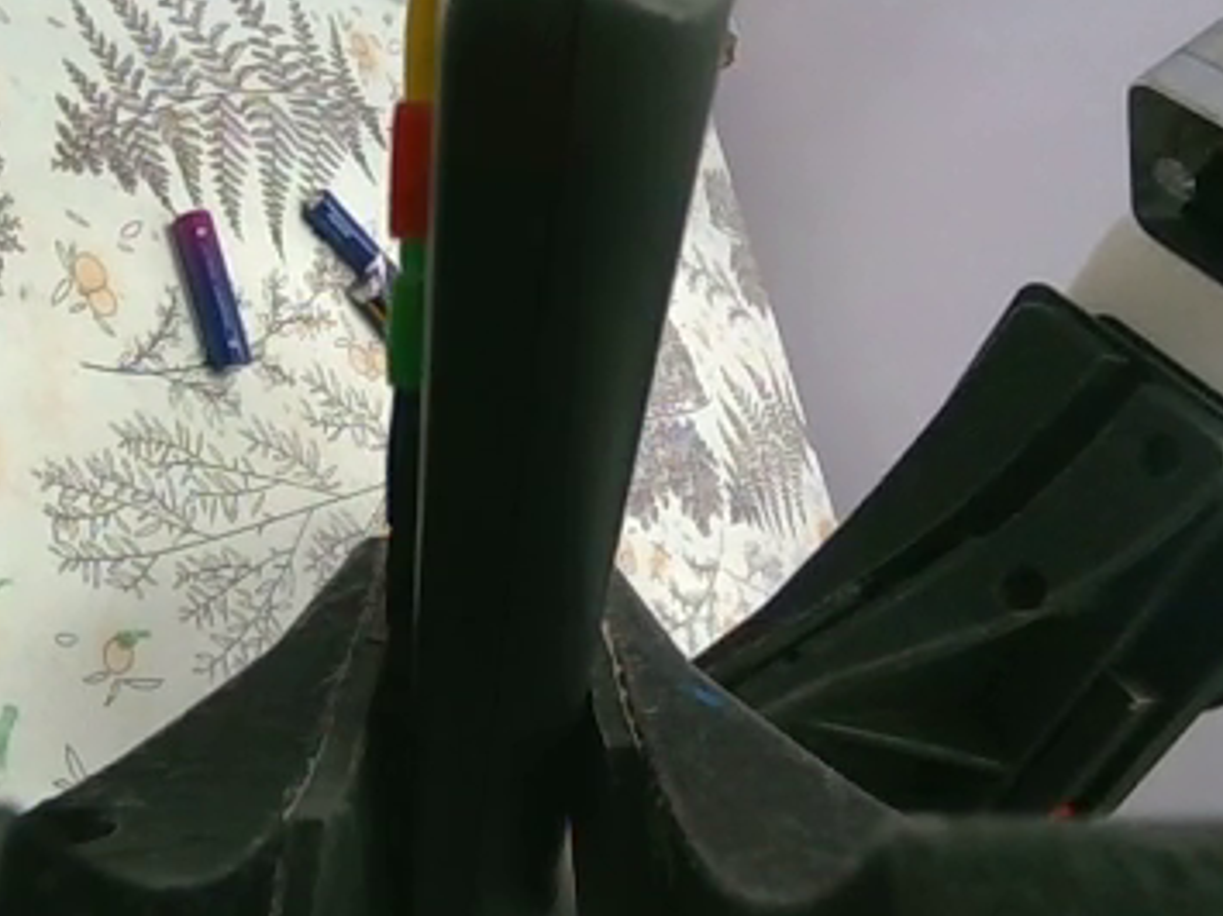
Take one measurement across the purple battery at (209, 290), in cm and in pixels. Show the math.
Real span ≈ 4.1 cm
Endpoints: (189, 215), (230, 365)
Span in pixels = √((230 − 189)² + (365 − 215)²) = 156 px
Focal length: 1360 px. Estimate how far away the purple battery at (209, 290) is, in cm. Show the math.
Depth = focal length × real span ÷ span in pixels = 1360 × 4.1 ÷ 156 = 35.7 cm
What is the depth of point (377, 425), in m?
0.414
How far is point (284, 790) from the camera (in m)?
0.082
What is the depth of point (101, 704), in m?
0.294
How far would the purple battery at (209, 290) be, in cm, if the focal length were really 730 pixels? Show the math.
Depth = focal length × real span ÷ span in pixels = 730 × 4.1 ÷ 156 = 19.2 cm
